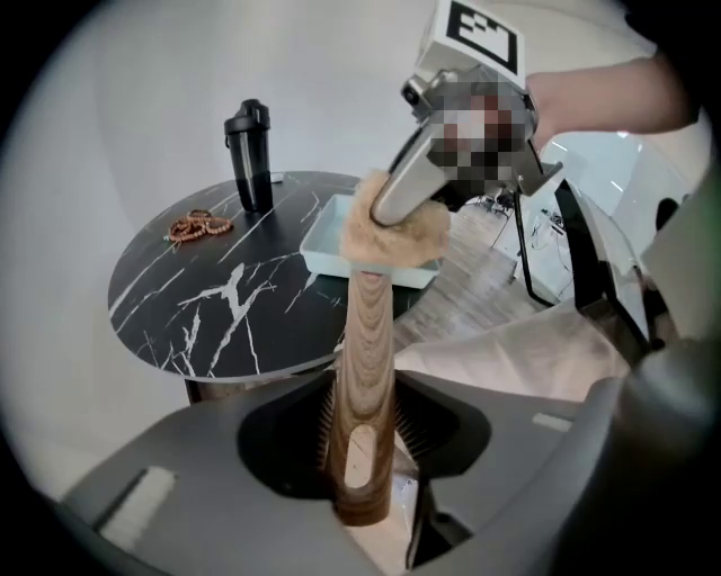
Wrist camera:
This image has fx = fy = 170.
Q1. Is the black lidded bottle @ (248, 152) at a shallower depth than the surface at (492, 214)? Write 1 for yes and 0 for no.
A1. 1

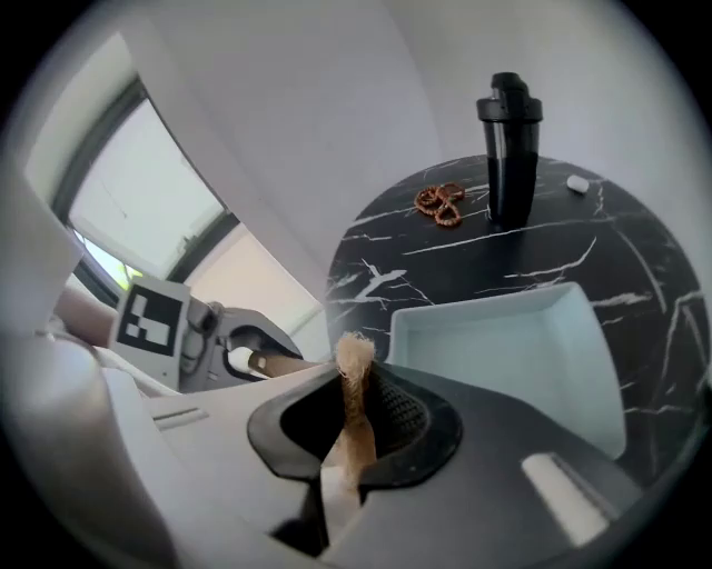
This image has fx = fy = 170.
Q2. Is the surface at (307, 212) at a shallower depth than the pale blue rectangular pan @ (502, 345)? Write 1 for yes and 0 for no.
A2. 0

